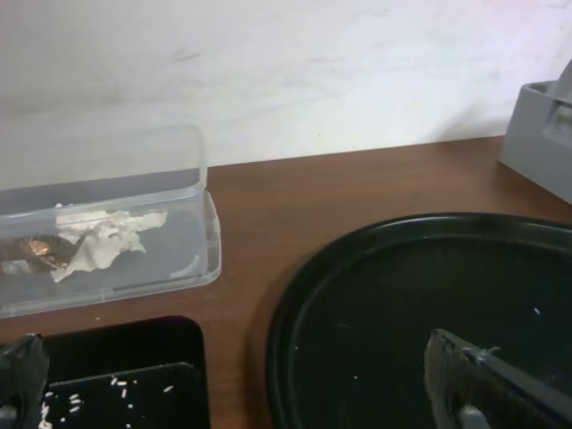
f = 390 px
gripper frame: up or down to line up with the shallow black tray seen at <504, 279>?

down

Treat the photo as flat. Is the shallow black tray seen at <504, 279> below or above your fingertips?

above

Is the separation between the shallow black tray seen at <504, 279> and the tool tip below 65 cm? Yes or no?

yes

